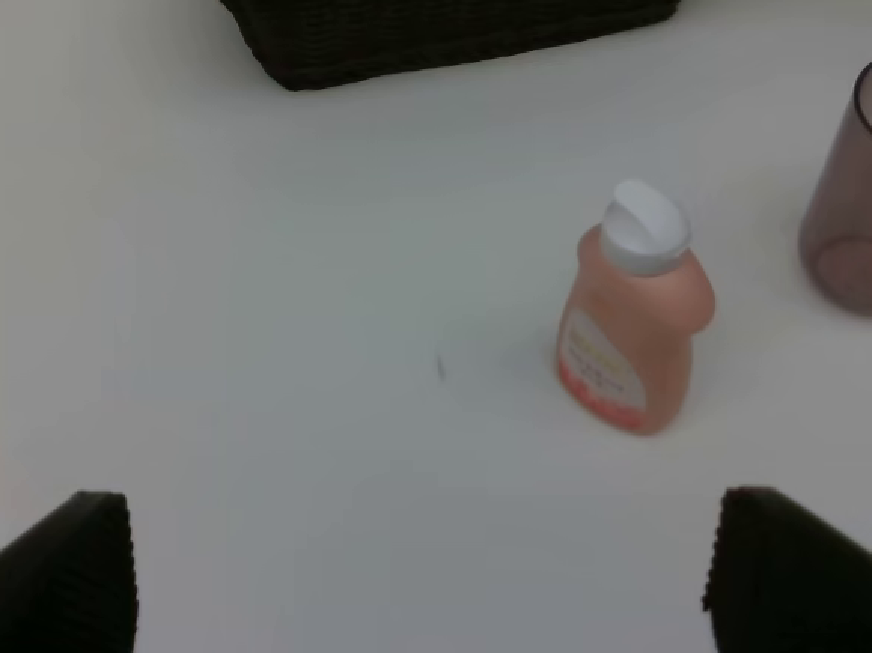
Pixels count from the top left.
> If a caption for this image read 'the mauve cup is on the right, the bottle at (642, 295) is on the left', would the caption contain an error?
no
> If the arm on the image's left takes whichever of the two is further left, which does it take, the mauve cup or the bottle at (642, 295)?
the bottle
